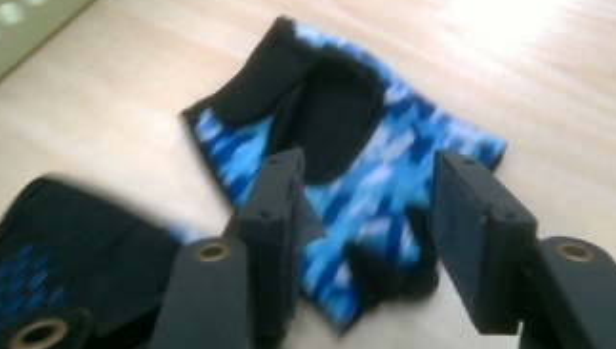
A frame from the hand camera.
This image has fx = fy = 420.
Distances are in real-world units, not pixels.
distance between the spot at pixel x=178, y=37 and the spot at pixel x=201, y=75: 31 mm
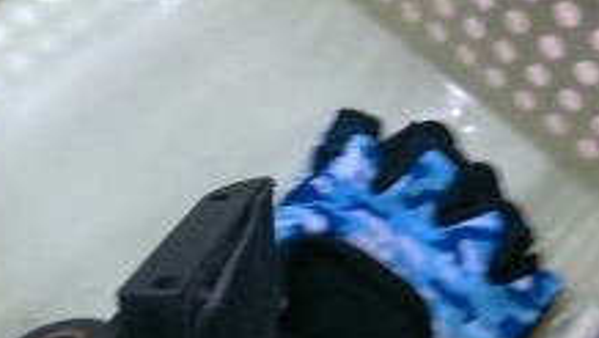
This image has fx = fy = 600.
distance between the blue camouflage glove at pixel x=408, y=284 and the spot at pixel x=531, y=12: 99 mm
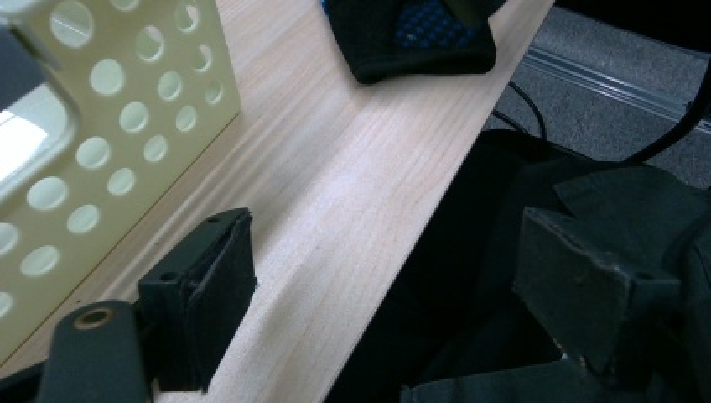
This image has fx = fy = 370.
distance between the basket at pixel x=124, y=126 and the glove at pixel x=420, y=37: 129 mm
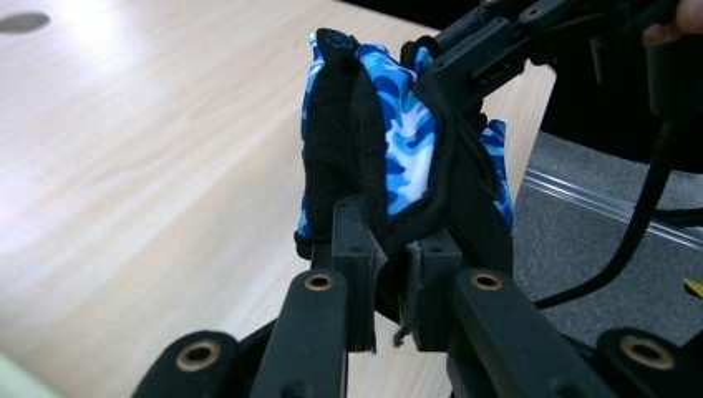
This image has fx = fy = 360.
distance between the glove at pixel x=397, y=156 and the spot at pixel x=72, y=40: 410 mm
